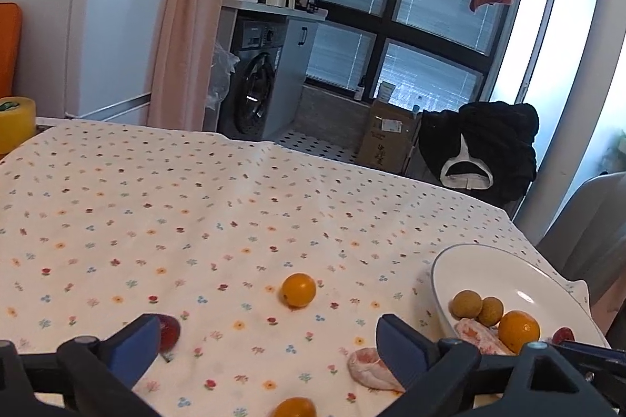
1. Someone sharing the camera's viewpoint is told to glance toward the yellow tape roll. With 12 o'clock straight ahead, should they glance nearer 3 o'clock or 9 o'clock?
9 o'clock
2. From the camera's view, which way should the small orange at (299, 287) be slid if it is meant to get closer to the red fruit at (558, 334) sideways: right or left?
right
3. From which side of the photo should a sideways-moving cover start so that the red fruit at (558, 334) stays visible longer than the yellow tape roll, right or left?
left
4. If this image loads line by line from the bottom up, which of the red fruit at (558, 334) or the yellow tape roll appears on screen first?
the red fruit
